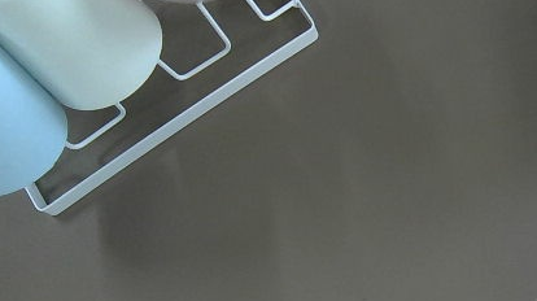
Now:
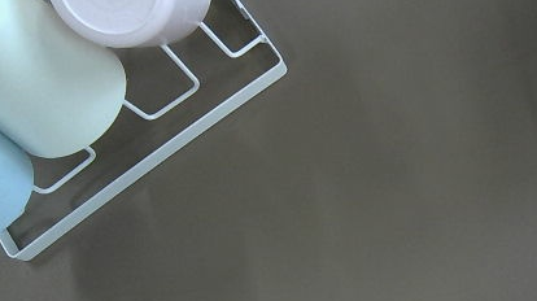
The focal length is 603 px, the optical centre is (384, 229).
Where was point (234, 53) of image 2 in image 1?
[266, 16]
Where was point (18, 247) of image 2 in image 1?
[46, 201]
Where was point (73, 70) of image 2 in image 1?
[113, 21]
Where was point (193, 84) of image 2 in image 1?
[225, 46]
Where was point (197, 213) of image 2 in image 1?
[224, 174]
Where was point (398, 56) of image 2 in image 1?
[430, 26]
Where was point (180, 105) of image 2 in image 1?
[212, 66]
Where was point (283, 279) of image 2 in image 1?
[307, 243]
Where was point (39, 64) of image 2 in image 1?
[81, 13]
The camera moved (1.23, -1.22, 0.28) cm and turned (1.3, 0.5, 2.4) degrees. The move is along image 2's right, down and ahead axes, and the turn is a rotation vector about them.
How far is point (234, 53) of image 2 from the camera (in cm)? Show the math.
In image 1: (266, 16)
Lens distortion: small
Without the rotation = (266, 16) rotated by (-1.3, -0.5, -2.4) degrees = (253, 36)
Shift in x = 253 - 234 = 19 px
Pixels from centre = 253 - 384 = -131 px
Depth = (focal length · move right - pixels from centre · move ahead) / shift = (603 · 1.23 - (-131) · 0.28) / 19 = (741.69 - (-36.68)) / 19 = 778.37 / 19 = 41.0 cm
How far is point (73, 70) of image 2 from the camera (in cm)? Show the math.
In image 1: (113, 21)
Lens distortion: small
Without the rotation = (113, 21) rotated by (-1.3, -0.5, -2.4) degrees = (100, 47)
Shift in x = 100 - 73 = 27 px
Pixels from centre = 100 - 384 = -284 px
Depth = (focal length · move right - pixels from centre · move ahead) / shift = (603 · 1.23 - (-284) · 0.28) / 27 = (741.69 - (-79.52)) / 27 = 821.21 / 27 = 30.4 cm
